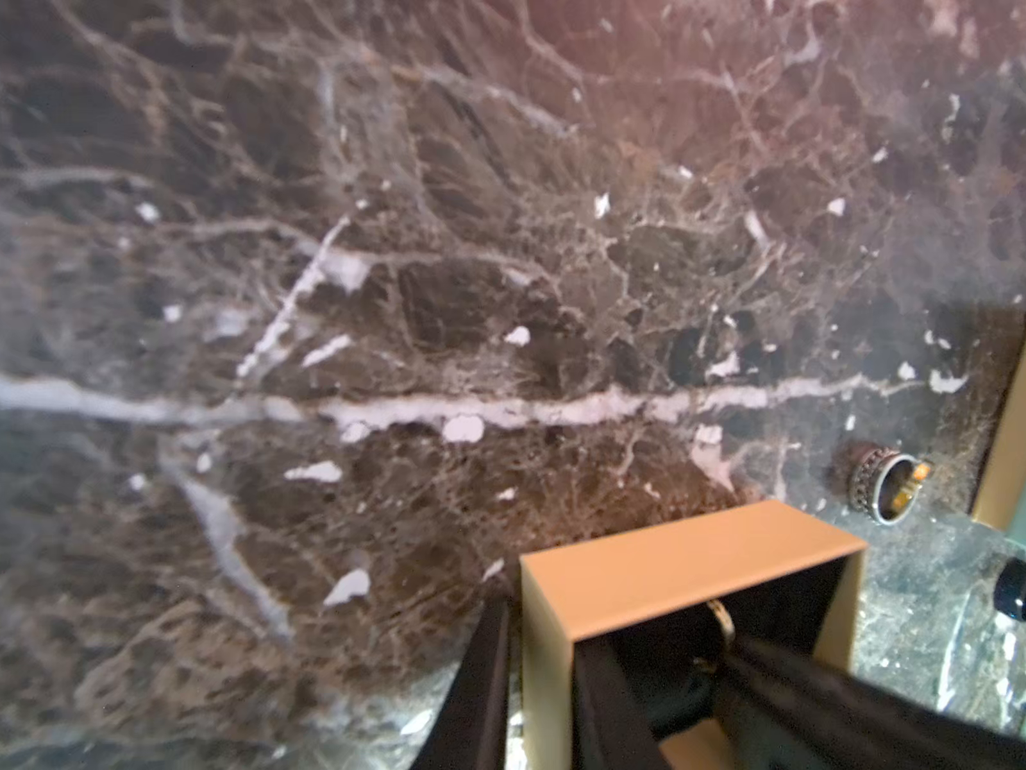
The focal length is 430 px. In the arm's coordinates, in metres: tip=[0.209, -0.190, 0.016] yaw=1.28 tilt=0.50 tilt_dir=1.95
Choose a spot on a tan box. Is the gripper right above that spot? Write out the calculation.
Tan box: pixel (606, 584)
Where the gripper would land: (533, 618)
Offset right in the picture: about 0.010 m
Offset up in the picture: about 0.013 m
Picture right, in the arm's axes = (cos(yaw), sin(yaw)) = (cos(1.28), sin(1.28)) = (0.287, 0.958)
Picture up, in the arm's axes = (-sin(yaw), cos(yaw)) = (-0.958, 0.287)
Move = offset right * picture right + offset up * picture up = 0.010 * (0.287, 0.958) + 0.013 * (-0.958, 0.287) = (-0.010, 0.013) m
New position = tip + move = (0.209, -0.190) + (-0.010, 0.013) = (0.199, -0.177) m
Length of the move = sqrt((-0.010)^2 + 0.013^2) = 0.016 m
Lined up (within 0.02 m)? 0.016 < 0.02, so yes
